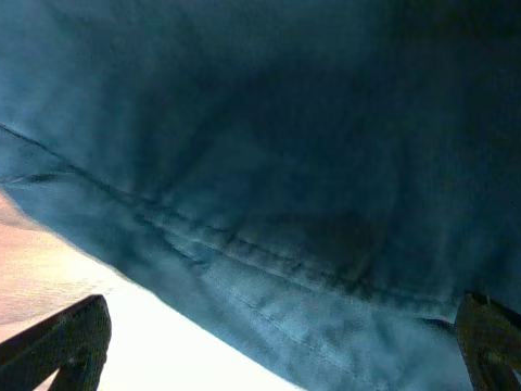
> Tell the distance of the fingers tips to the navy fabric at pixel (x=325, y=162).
0.047 m
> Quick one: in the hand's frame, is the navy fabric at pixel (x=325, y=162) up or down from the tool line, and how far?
up 0.036 m
